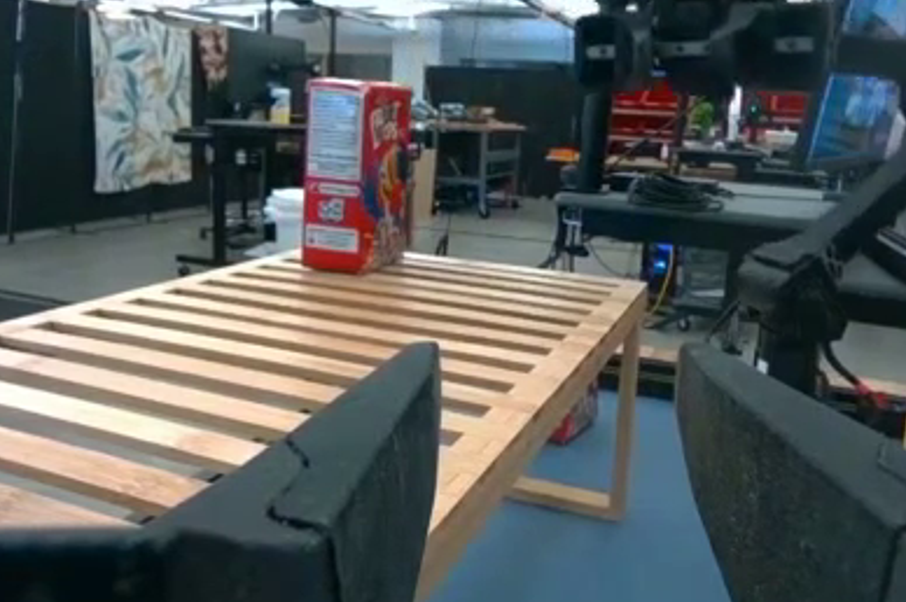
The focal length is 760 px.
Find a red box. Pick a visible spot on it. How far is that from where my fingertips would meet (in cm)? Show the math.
Where the fingertips would meet: pixel (562, 374), depth ≈ 11.0 cm
Red box: pixel (358, 108), depth ≈ 45.6 cm
Ahead = object depth - fingertip depth = 45.6 - 11.0 = 34.6 cm
Right of the fingertips ≈ -9.1 cm
Down from the fingertips ≈ -10.0 cm
Distance = sqrt(ahead^2 + right^2 + down^2) = sqrt(34.6^2 + (-9.1)^2 + (-10.0)^2) = 37.1 cm
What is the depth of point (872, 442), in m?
0.073
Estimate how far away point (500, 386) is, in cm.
30.4
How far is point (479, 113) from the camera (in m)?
4.780
